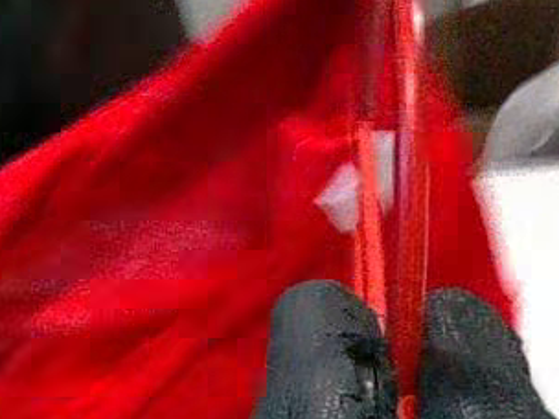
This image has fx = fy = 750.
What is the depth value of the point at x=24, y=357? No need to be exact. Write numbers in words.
two hundred ninety-three millimetres
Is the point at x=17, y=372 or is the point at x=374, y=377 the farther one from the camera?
the point at x=17, y=372
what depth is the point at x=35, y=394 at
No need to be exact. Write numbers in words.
two hundred ninety-five millimetres
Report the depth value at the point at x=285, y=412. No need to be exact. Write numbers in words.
sixty-eight millimetres
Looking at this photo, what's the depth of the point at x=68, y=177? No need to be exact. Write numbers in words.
two hundred fifty-six millimetres
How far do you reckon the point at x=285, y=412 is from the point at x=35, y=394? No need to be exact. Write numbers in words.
two hundred fifty-two millimetres
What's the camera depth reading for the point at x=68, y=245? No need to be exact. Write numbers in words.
two hundred seventy-two millimetres
